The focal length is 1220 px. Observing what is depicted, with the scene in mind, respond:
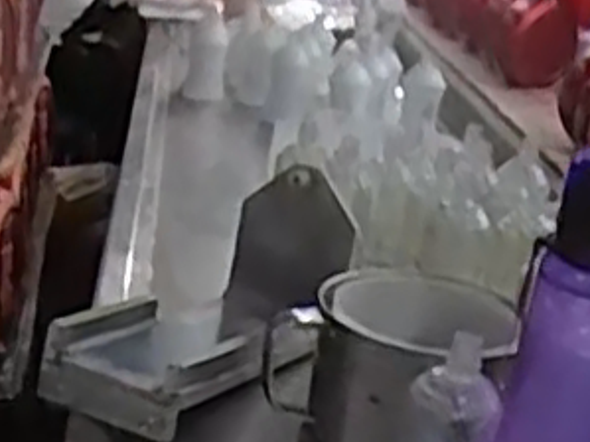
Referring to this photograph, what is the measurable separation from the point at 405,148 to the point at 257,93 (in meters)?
0.587

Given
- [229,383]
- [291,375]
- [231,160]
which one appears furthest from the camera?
[231,160]

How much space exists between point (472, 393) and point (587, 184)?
13.2 cm

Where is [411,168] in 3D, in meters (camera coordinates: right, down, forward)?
(0.102, -0.046, 1.088)

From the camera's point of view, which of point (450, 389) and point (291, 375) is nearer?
point (450, 389)

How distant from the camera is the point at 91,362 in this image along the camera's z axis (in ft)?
2.564

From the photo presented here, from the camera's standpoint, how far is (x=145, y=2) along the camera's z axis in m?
2.496

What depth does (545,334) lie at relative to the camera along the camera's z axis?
685 millimetres

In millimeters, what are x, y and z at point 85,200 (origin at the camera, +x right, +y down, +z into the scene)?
(-374, -37, 2176)

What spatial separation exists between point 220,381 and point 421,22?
1726 mm

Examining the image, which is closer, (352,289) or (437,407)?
(437,407)

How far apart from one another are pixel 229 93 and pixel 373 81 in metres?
0.275

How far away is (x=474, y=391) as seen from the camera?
695 mm

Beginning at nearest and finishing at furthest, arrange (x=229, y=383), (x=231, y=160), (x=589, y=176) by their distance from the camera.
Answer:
(x=589, y=176) → (x=229, y=383) → (x=231, y=160)

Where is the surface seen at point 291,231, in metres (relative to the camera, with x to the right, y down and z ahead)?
(-0.003, 0.009, 0.964)

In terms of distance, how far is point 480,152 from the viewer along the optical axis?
44.99 inches

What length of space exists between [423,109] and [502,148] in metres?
0.460

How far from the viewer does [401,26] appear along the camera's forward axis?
2.366m

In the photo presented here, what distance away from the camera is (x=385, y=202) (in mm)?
1121

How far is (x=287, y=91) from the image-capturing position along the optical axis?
1635mm

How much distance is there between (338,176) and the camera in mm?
1079

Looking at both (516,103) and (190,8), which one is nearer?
(516,103)

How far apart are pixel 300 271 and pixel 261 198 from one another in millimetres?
65
